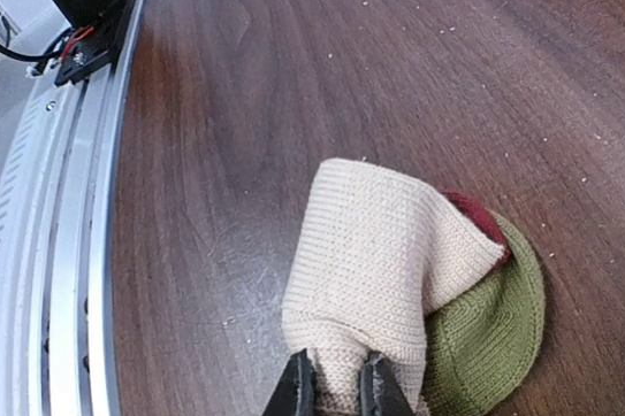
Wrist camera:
Operator: fingertips to the cream ribbed sock seen at 387,249, full move in tool frame pls
Roughly is fine.
Robot: 1 cm right, 3 cm up and 1 cm forward in the hand's frame.
